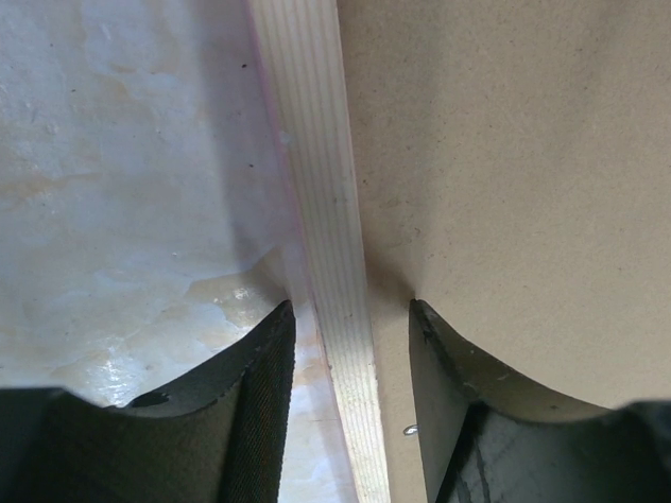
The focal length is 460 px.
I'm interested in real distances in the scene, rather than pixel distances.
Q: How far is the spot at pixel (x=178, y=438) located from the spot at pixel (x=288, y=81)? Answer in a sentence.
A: The distance separating the spot at pixel (x=178, y=438) and the spot at pixel (x=288, y=81) is roughly 80 mm.
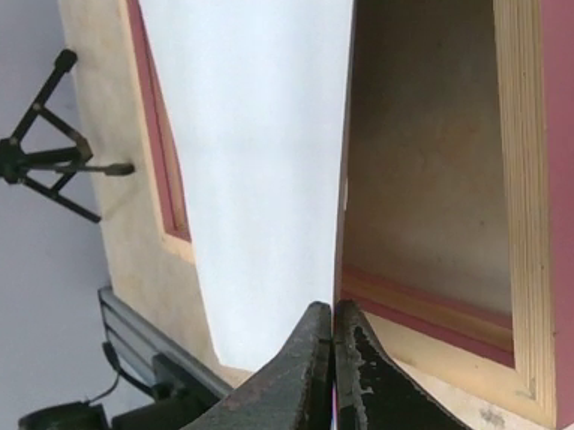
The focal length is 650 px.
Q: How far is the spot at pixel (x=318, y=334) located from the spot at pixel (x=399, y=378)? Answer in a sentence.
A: The distance separating the spot at pixel (x=318, y=334) and the spot at pixel (x=399, y=378) is roughly 25 mm.
